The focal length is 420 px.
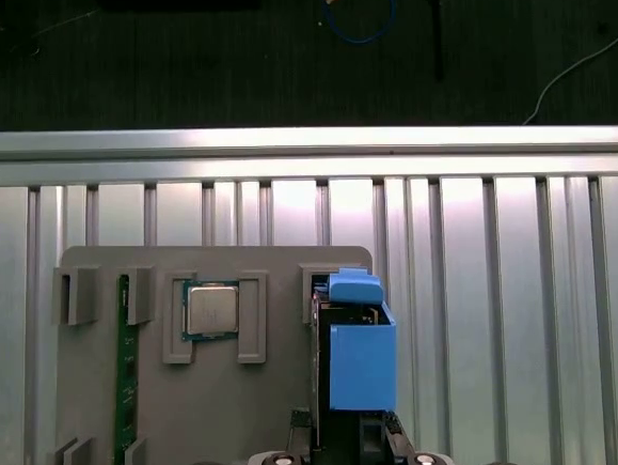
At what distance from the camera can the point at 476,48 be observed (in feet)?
3.816

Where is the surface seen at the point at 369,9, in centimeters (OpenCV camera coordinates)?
(16.6, -60.8, 115.7)

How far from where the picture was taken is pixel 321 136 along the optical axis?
0.972 feet

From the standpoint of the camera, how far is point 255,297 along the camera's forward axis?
0.273 m

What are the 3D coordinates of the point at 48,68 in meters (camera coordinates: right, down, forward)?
(-0.680, -0.426, 1.125)

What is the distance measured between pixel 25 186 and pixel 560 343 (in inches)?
15.20

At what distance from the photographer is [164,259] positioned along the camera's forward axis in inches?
10.98

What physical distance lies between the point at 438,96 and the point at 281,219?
996mm

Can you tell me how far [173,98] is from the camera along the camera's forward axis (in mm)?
1122

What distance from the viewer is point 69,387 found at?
271 mm

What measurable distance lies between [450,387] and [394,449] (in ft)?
0.615

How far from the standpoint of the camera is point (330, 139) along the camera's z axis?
29.6 centimetres

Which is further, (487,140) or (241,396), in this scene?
(487,140)

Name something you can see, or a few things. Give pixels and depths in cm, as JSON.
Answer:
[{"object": "processor chip", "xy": [211, 310], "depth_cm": 26.9}, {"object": "disk", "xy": [359, 353], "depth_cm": 12.4}]

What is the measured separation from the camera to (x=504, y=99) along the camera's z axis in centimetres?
115.2

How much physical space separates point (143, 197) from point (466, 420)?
0.270 meters

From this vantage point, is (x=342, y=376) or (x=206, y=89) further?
(x=206, y=89)

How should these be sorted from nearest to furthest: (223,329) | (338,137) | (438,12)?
(223,329)
(338,137)
(438,12)
